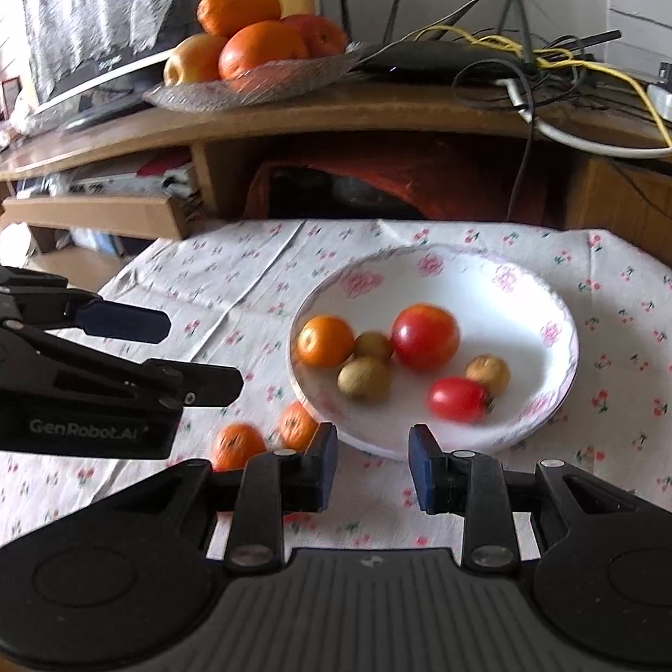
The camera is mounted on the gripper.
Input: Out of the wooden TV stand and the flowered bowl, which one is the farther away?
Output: The wooden TV stand.
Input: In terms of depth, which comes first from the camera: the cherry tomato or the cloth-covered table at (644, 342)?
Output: The cherry tomato.
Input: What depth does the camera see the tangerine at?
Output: About 24.0 centimeters.
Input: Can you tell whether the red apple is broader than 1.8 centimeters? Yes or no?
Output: Yes.
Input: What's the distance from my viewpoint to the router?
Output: About 37.3 centimeters.
